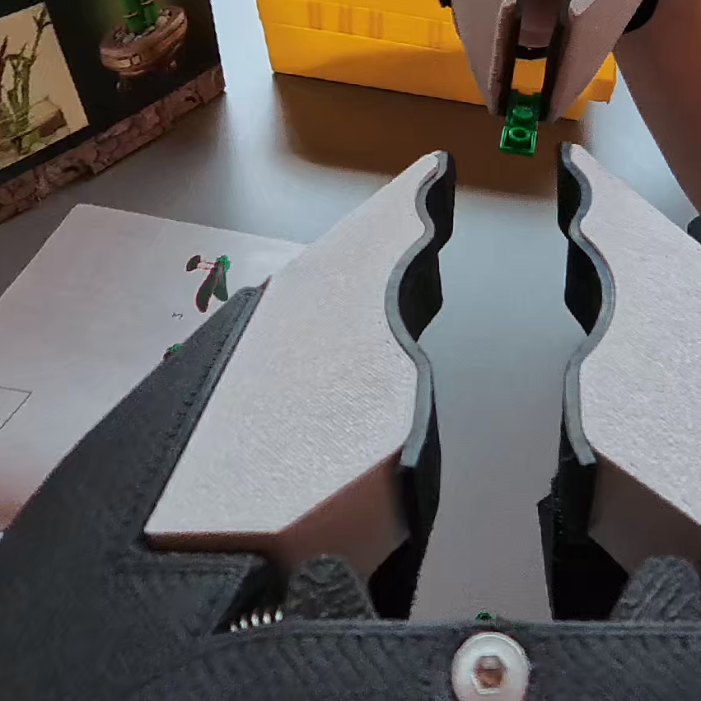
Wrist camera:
the spot at pixel <77, 585> depth from viewpoint (centimeters): 7.3
the spot at pixel <242, 292> → the spot at pixel <579, 539> length (centimeters): 28.5
the spot at pixel <653, 147> distance from lens (centimeters): 49.9
the spot at pixel <30, 260> farther than the spot at pixel <579, 539> by (centimeters): 10.9
